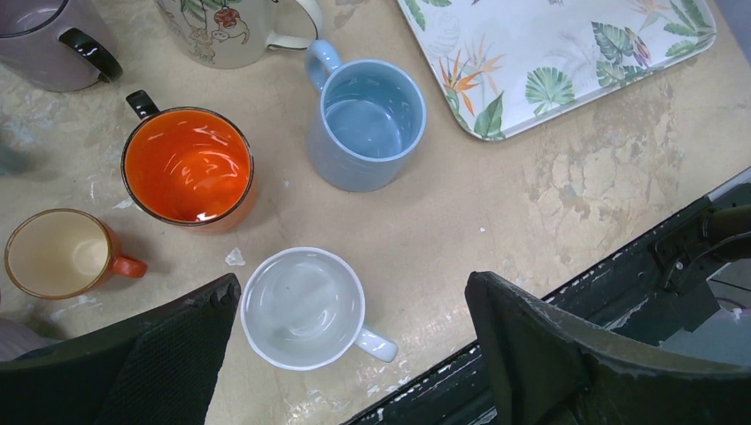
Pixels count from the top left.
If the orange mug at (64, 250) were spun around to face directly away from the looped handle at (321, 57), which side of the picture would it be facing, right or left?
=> Left
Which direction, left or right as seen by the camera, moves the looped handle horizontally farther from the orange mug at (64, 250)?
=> Right
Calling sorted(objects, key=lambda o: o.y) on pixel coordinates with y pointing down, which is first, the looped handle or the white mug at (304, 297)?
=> The looped handle
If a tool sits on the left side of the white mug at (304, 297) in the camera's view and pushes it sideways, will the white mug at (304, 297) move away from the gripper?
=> No
